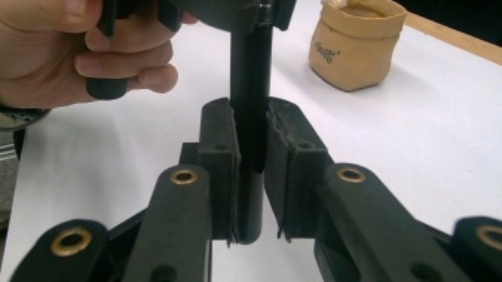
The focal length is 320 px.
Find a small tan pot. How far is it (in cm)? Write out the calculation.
Location: (358, 30)
Edges: (316, 29), (393, 52)
Size in pixels = √((393 - 316)² + (52 - 29)²) = 80 px
True size ≈ 7.5 cm
Depth = focal length × true size / size in pixels = 320 × 7.5 / 80 = 30.0 cm
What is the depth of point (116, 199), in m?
0.217
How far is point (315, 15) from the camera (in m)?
0.504
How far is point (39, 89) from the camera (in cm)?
19.8
